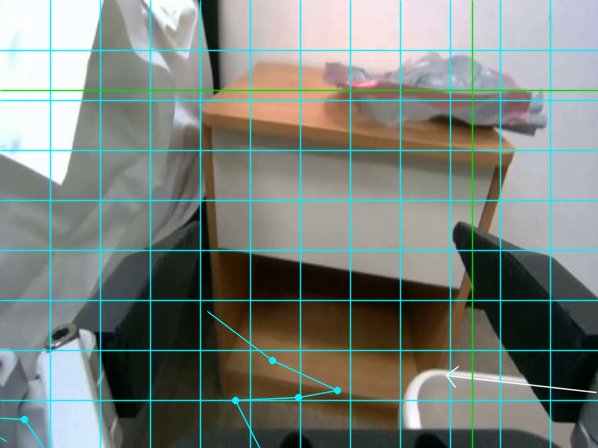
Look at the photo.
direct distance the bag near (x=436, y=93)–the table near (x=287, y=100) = 201 mm.
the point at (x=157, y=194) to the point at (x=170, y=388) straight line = 345 mm.
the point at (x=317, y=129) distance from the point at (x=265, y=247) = 165 mm.
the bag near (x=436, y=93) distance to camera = 330 mm.
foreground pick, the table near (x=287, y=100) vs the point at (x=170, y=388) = The table near (x=287, y=100).
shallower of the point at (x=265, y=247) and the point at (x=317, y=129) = The point at (x=317, y=129).
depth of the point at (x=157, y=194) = 411 mm.
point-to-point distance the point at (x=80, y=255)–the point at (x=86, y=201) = 35 mm.
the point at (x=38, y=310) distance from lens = 221 mm.
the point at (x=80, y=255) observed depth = 250 mm.
